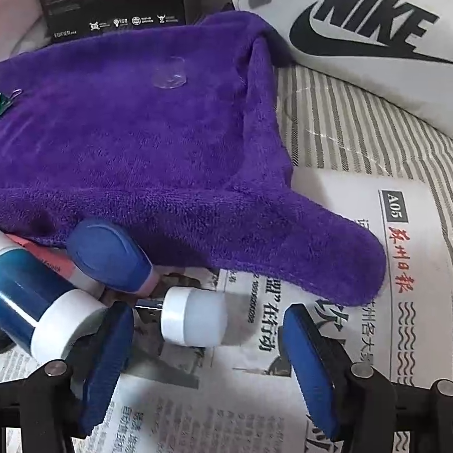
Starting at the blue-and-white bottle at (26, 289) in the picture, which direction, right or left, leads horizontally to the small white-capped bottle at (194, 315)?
right
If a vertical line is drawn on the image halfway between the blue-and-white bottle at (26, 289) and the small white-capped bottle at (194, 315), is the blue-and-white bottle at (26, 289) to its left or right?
left
